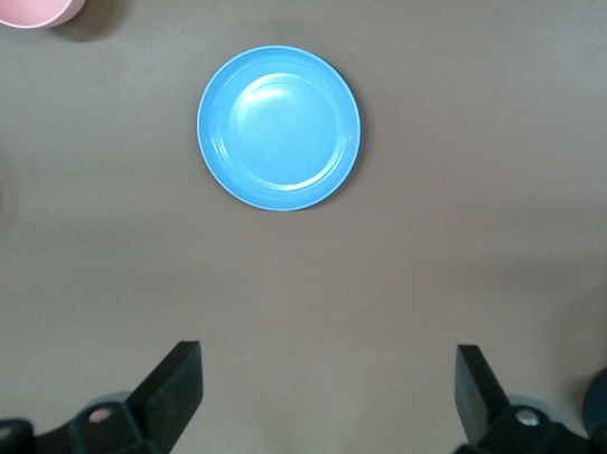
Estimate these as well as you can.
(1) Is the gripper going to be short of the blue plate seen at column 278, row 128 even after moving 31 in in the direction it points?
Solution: No.
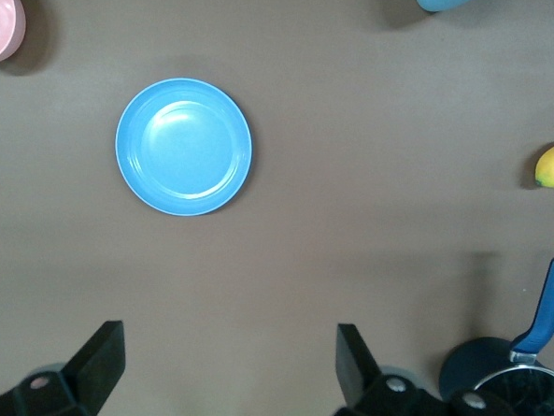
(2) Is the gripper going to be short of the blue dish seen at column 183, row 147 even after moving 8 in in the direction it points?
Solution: Yes.
